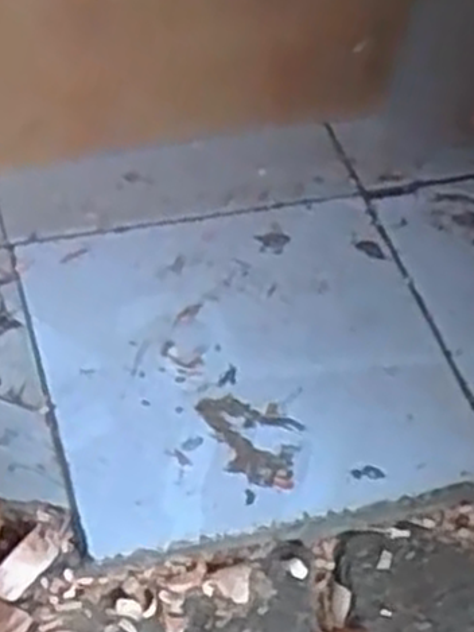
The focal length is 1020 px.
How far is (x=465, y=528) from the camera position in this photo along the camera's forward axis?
684 mm

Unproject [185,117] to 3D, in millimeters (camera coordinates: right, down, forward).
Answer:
(-43, -157, 868)

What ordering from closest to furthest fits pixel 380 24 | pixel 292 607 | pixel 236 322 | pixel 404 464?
pixel 292 607
pixel 404 464
pixel 236 322
pixel 380 24

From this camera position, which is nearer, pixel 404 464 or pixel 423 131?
pixel 404 464

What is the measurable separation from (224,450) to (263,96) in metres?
0.322

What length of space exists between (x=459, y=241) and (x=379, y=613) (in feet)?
1.108

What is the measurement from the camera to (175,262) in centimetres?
80.9

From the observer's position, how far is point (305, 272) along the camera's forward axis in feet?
2.663

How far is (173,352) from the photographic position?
74.5 cm

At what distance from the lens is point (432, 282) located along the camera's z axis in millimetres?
816

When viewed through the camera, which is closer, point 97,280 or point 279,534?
point 279,534

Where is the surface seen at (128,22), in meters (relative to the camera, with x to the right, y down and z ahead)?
(-0.081, -0.212, 0.795)

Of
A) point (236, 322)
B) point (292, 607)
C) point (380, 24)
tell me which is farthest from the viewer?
point (380, 24)

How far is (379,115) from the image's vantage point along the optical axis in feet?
3.104

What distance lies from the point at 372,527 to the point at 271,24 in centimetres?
39.7

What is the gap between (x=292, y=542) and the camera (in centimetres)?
66.0

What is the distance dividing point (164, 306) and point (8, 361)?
124mm

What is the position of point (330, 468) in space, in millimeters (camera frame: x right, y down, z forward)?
(63, 103, 690)

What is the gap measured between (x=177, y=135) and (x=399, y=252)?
20.7 centimetres

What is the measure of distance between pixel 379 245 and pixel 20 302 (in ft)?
0.939

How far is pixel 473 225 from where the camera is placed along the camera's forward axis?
0.859 meters

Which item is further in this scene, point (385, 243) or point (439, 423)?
point (385, 243)

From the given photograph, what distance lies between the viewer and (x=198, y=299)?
784mm
